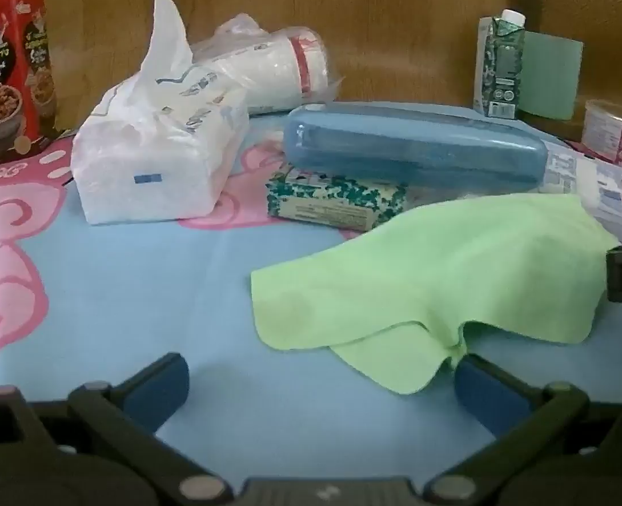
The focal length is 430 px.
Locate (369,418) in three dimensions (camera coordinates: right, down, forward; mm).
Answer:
(20, 57, 138)

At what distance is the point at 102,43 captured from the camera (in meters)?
0.461

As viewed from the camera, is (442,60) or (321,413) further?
(442,60)

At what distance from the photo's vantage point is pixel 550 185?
243mm

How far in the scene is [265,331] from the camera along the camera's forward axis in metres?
0.169

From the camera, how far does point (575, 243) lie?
158 millimetres

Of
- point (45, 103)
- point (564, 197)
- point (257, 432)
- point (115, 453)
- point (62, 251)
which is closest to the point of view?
point (115, 453)

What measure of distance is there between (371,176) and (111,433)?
0.173 metres

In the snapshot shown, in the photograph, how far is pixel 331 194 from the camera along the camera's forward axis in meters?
0.219

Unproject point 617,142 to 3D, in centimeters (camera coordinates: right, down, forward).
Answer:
(25.1, -9.3, 27.5)

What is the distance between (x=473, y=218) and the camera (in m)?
0.179

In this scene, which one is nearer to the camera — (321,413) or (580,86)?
(321,413)

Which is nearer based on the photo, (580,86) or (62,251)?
(62,251)

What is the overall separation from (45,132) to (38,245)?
254mm

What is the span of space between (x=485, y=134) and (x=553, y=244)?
0.241 ft

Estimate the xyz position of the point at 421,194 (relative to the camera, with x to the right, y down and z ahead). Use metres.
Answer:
(0.057, -0.030, 0.213)

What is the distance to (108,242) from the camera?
225 mm

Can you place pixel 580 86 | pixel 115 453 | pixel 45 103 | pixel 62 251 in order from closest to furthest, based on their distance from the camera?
pixel 115 453 < pixel 62 251 < pixel 45 103 < pixel 580 86

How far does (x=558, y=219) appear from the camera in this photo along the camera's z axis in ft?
0.549

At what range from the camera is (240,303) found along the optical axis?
0.184 meters

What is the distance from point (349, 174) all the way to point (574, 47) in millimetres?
391

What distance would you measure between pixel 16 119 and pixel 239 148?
26.3cm

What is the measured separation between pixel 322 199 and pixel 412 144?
0.054 meters
